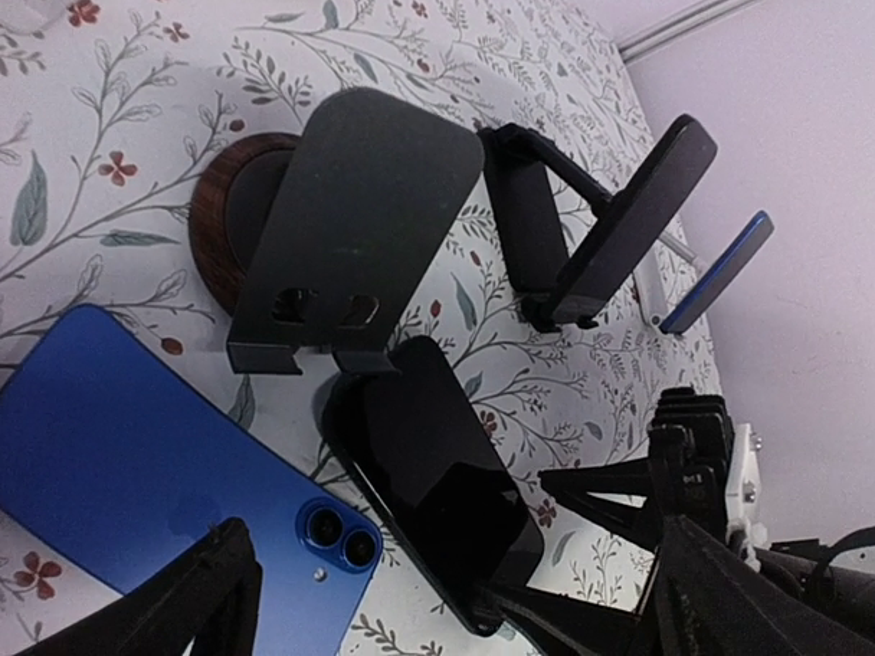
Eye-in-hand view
Q1. How far forward, along the gripper's axis, is the black phone stand at <564, 289> from the tips of the jaws?
A1. 18.7 cm

Q2. how much to nudge the hand left or right for the black phone stand at <564, 289>
A2. right: 6.0 cm

